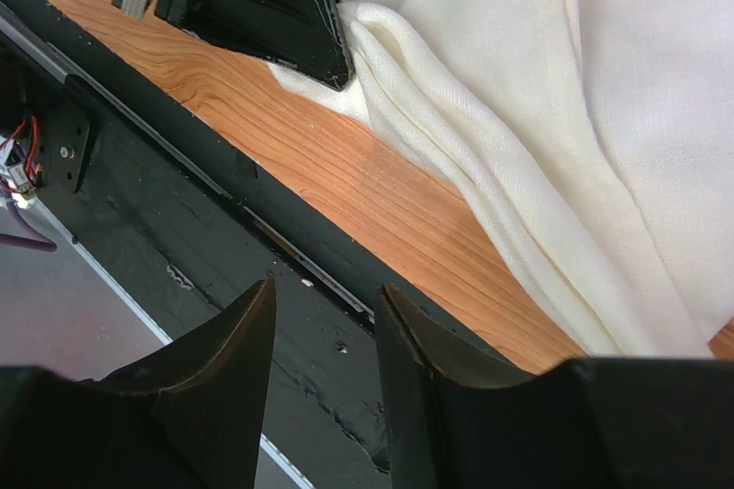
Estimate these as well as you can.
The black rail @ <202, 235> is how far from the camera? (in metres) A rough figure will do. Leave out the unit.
0.30
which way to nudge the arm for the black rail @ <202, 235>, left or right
left
